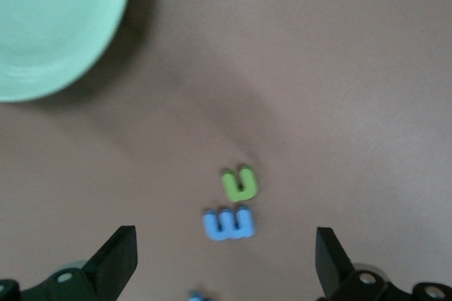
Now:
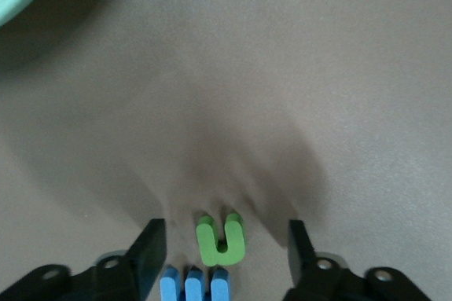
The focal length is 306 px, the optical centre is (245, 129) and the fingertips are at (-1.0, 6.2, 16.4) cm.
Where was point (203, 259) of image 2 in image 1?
[229, 198]
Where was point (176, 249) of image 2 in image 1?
[211, 195]
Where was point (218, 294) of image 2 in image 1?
[243, 220]
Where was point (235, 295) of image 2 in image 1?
[255, 221]
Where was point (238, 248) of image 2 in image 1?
[252, 186]
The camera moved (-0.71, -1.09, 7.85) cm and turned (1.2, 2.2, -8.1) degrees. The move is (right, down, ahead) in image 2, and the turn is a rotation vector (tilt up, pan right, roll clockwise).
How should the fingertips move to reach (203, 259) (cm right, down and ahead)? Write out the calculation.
In image 1: (229, 198)
Lens distortion: small
Corrected for the turn = (229, 198) rotated by (-1.2, -2.2, 8.1) degrees = (207, 201)
Parallax in y = 201 − 259 = -58 px
Pixels from centre = 201 − 129 = 72 px
Depth = (focal length × move down − pixels from centre × move ahead) ÷ parallax = (306 × (-1.09) − 72 × 7.85) ÷ (-58) = (-333.54 − 565.2) ÷ (-58) = -898.74 ÷ (-58) = 15.5 cm
Right of the camera = (x − centre x) × depth ÷ focal length = (203 − 245) × 15.5 ÷ 306 = -2.1 cm
Down from the camera = (y − centre y) × depth ÷ focal length = (259 − 129) × 15.5 ÷ 306 = 6.6 cm
Offset = (right, down, depth) − fingertips = (-2.1, 6.6, 15.5) − (-1.0, 6.2, 16.4) = (-1.1, 0.4, -0.9) cm
If I closed now, would that point be between the fingertips? yes
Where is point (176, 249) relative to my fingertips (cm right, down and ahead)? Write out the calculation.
In image 1: (211, 195)
Lens distortion: small
Corrected for the turn = (211, 195) rotated by (-1.2, -2.2, 8.1) degrees = (189, 196)
Parallax in y = 196 − 249 = -53 px
Pixels from centre = 196 − 129 = 67 px
Depth = (focal length × move down − pixels from centre × move ahead) ÷ parallax = (306 × (-1.09) − 67 × 7.85) ÷ (-53) = (-333.54 − 525.95) ÷ (-53) = -859.49 ÷ (-53) = 16.2 cm
Right of the camera = (x − centre x) × depth ÷ focal length = (176 − 245) × 16.2 ÷ 306 = -3.7 cm
Down from the camera = (y − centre y) × depth ÷ focal length = (249 − 129) × 16.2 ÷ 306 = 6.4 cm
Offset = (right, down, depth) − fingertips = (-3.7, 6.4, 16.2) − (-1.0, 6.2, 16.4) = (-2.7, 0.2, -0.2) cm
If I closed now, would that point be between the fingertips? maybe
